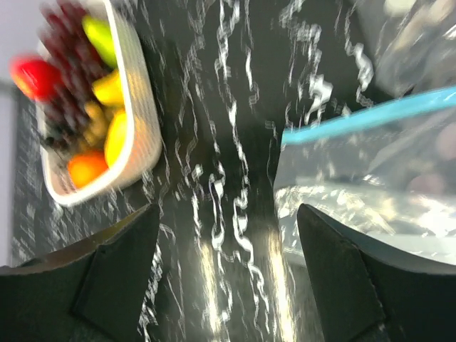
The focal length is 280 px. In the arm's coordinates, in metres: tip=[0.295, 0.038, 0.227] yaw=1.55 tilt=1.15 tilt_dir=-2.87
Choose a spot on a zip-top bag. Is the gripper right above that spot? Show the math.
Zip-top bag: pixel (356, 171)
Going straight down, the gripper lands at: (326, 219)
Gap right in the image ≈ 0.050 m
Gap up in the image ≈ 0.035 m
Image right, in the arm's axes = (cos(yaw), sin(yaw)) = (cos(1.55), sin(1.55)) = (0.021, 1.000)
Image up, in the arm's axes = (-sin(yaw), cos(yaw)) = (-1.000, 0.021)
Move = gap right · image right + gap up · image up = 0.050 · (0.021, 1.000) + 0.035 · (-1.000, 0.021) = (-0.034, 0.051) m
New position = tip + move = (0.295, 0.038) + (-0.034, 0.051) = (0.261, 0.089) m
Length of the move = √((-0.034)² + 0.051²) = 0.061 m
Lined up (within 0.02 m)? 0.061 ≥ 0.02, so no
